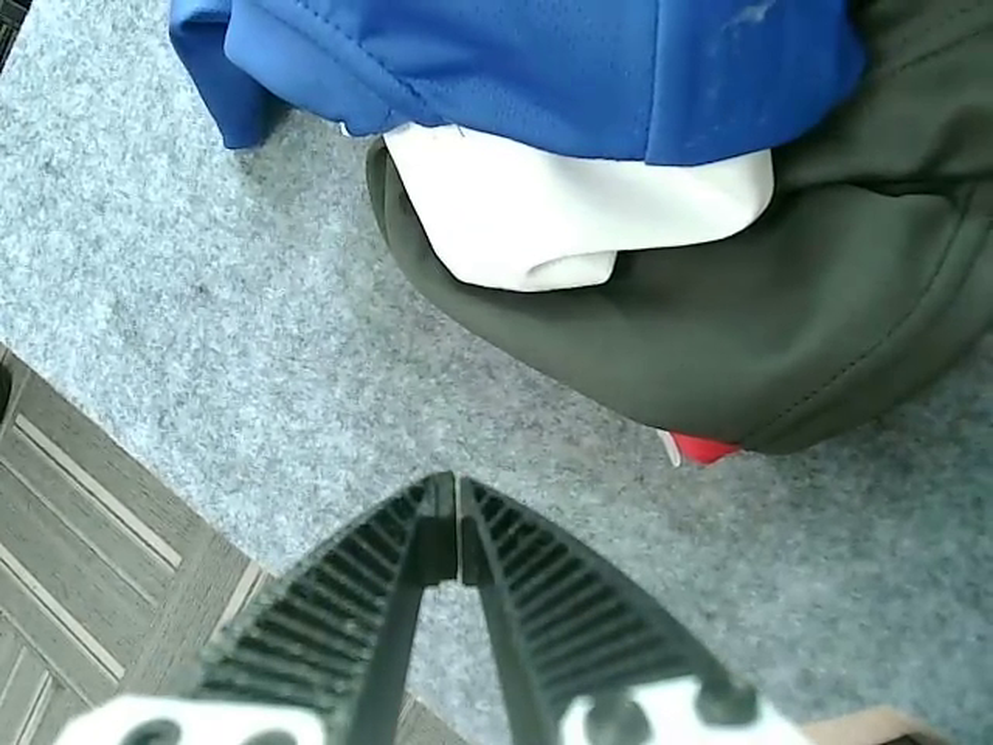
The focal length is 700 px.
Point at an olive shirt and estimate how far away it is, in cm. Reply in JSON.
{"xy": [806, 311], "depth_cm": 16.7}
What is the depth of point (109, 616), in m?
1.217
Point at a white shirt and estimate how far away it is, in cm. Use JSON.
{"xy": [574, 219], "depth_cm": 16.8}
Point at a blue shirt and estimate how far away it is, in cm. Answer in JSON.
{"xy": [543, 61], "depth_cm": 13.7}
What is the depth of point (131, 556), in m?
1.208
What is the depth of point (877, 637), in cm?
19.1
